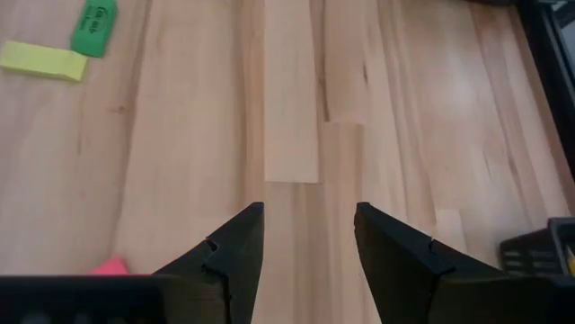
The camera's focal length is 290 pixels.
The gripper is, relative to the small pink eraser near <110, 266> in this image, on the right.
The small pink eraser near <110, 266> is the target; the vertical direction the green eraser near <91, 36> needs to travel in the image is down.
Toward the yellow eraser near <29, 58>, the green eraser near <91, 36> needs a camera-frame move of 3.3 centimetres to the left, 2.2 centimetres down and 1.4 centimetres back.
